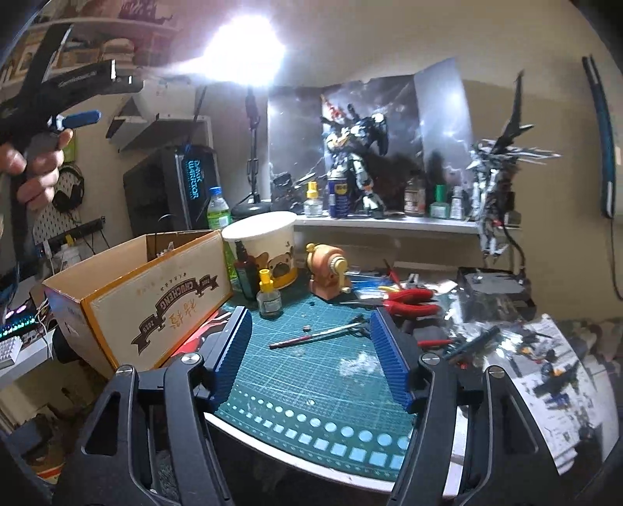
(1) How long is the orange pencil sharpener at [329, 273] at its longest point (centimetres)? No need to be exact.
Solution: 11 centimetres
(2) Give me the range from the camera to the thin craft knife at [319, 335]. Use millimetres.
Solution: 367 millimetres
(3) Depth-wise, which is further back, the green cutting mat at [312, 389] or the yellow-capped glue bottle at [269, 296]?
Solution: the yellow-capped glue bottle
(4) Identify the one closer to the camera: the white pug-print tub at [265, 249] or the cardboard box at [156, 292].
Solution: the cardboard box
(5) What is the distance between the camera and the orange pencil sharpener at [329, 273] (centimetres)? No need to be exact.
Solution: 47 centimetres
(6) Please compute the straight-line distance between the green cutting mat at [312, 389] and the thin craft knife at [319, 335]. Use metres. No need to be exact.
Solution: 0.11 metres
